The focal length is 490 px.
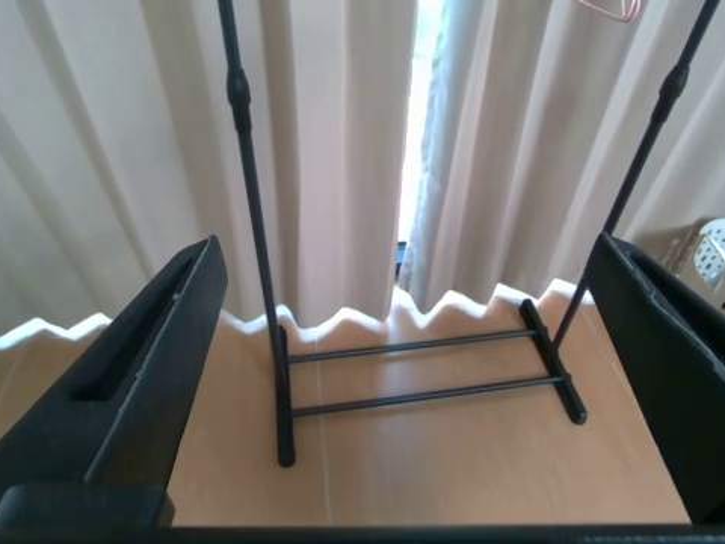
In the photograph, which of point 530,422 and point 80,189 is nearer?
point 80,189

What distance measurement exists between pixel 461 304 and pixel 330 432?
585 millimetres

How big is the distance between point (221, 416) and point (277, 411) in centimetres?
15.4

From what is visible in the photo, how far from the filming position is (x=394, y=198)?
47.48 inches

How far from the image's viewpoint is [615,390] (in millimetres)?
1363

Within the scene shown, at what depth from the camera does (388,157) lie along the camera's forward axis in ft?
3.710

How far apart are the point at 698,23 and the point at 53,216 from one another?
1346 millimetres

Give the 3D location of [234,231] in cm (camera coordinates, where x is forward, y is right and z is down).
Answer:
(124.6, -31.7, -10.0)

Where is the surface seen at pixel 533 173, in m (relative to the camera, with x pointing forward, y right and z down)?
(1.266, 0.438, -0.254)

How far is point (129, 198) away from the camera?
112.9cm

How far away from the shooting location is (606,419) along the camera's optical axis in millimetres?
1299

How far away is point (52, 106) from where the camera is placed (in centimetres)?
98.2

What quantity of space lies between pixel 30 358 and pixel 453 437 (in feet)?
4.011

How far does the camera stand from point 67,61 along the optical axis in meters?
0.902

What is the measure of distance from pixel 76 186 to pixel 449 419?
1058 mm

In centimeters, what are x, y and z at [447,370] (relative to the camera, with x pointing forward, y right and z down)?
(141.0, 24.1, 28.0)

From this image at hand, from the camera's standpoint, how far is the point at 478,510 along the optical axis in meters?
1.142

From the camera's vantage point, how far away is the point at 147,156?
3.548 feet

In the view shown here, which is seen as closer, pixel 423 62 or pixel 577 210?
pixel 423 62

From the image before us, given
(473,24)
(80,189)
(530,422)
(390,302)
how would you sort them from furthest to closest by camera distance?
(390,302)
(530,422)
(80,189)
(473,24)

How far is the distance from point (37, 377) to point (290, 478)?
2.613 feet

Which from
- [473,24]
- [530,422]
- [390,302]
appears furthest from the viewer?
[390,302]
